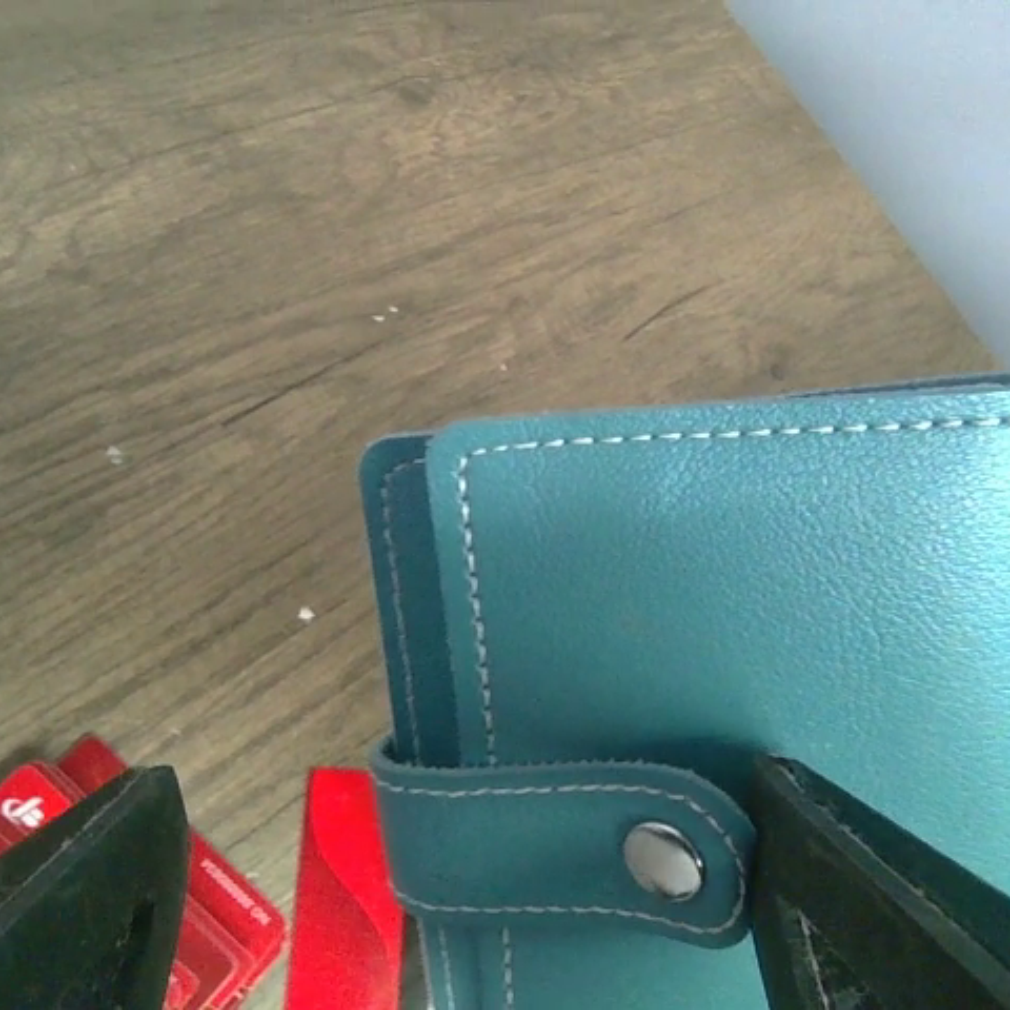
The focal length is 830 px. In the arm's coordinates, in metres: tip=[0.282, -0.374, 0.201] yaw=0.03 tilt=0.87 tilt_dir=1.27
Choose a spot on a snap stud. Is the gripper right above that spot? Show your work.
Snap stud: pixel (665, 863)
Going straight down, the gripper lands at: (461, 812)
Offset right in the image ≈ 0.017 m
Offset up in the image ≈ -0.006 m
Image right, in the arm's axes = (cos(yaw), sin(yaw)) = (cos(0.03), sin(0.03)) = (1.000, 0.030)
Image up, in the arm's axes = (-sin(yaw), cos(yaw)) = (-0.030, 1.000)
Move = offset right × image right + offset up × image up = 0.017 × (1.000, 0.030) + (-0.006) × (-0.030, 1.000) = (0.017, -0.005) m
Goal = tip + move = (0.282, -0.374) + (0.017, -0.005) = (0.299, -0.379) m
Length of the move = √(0.017² + (-0.005)²) = 0.018 m
Lined up (within 0.02 m)? 0.018 < 0.02, so yes
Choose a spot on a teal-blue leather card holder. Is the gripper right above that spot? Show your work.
Teal-blue leather card holder: pixel (632, 600)
Going straight down, the gripper lands at: (461, 812)
Offset right in the image ≈ 0.009 m
Offset up in the image ≈ 0.020 m
Image right, in the arm's axes = (cos(yaw), sin(yaw)) = (cos(0.03), sin(0.03)) = (1.000, 0.030)
Image up, in the arm's axes = (-sin(yaw), cos(yaw)) = (-0.030, 1.000)
Move = offset right × image right + offset up × image up = 0.009 × (1.000, 0.030) + 0.020 × (-0.030, 1.000) = (0.008, 0.020) m
Goal = tip + move = (0.282, -0.374) + (0.008, 0.020) = (0.290, -0.354) m
Length of the move = √(0.008² + 0.020²) = 0.022 m
Lined up (within 0.02 m)? 0.022 ≥ 0.02, so no
